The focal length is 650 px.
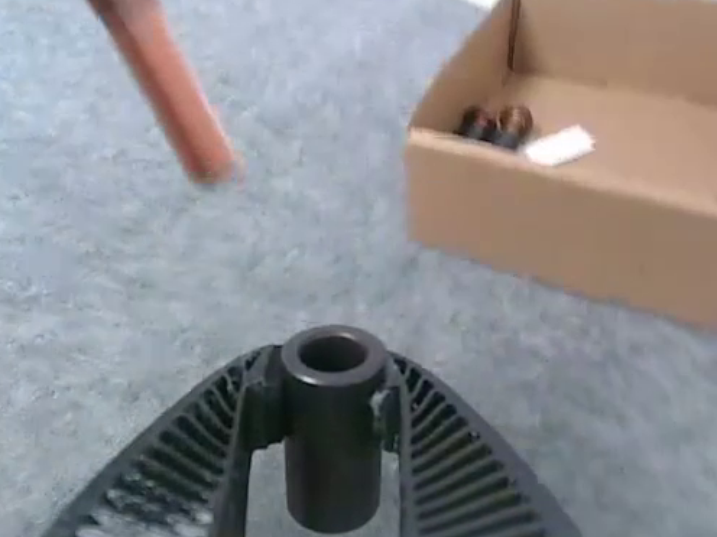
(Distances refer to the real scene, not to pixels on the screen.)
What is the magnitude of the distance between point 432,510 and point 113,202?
13.35 inches

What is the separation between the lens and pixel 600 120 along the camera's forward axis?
40.1 cm

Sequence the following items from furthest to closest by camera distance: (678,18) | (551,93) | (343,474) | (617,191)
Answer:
(551,93) → (678,18) → (617,191) → (343,474)

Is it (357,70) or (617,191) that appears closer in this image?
(617,191)

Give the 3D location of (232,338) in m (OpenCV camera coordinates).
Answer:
(-0.060, 0.033, 0.312)

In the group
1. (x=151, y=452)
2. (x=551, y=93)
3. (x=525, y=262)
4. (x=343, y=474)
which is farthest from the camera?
(x=551, y=93)

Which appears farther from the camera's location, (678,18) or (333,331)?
(678,18)

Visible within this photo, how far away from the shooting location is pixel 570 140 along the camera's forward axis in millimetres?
387

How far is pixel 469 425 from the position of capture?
4.14 inches

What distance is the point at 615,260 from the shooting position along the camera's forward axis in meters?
0.293

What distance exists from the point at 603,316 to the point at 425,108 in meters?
0.133

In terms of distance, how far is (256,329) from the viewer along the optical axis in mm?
314

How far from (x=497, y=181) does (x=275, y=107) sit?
0.202m

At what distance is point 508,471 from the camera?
0.094 meters

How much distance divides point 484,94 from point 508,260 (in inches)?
5.26

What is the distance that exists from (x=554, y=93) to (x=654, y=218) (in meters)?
0.183

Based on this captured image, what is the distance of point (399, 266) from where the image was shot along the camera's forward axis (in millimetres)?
335

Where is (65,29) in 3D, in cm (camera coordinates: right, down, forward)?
(-24.0, -19.6, 53.6)

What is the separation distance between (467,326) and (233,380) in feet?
0.657

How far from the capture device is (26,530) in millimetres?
256

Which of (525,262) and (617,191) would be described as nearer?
(617,191)

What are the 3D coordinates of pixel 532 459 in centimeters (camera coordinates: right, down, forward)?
(7.0, 7.6, 26.2)

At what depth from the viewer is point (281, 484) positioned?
26.3 centimetres
